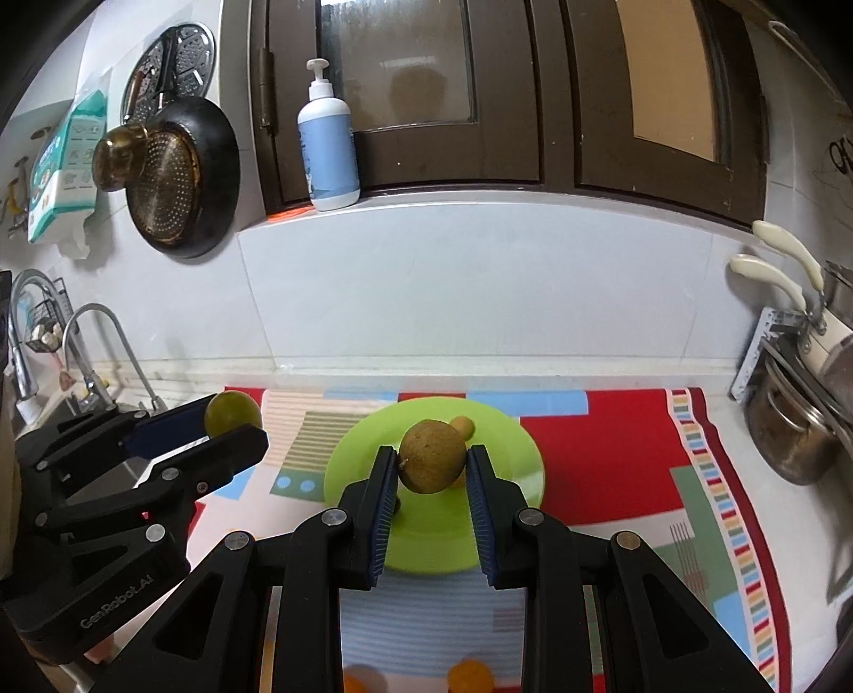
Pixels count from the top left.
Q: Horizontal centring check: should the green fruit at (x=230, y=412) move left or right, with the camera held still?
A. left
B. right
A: B
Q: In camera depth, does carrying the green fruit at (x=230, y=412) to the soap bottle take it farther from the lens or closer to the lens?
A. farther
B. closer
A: A
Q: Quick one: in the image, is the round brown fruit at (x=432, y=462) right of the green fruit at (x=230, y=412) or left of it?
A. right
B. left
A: A
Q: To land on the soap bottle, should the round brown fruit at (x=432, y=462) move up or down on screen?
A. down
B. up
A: B
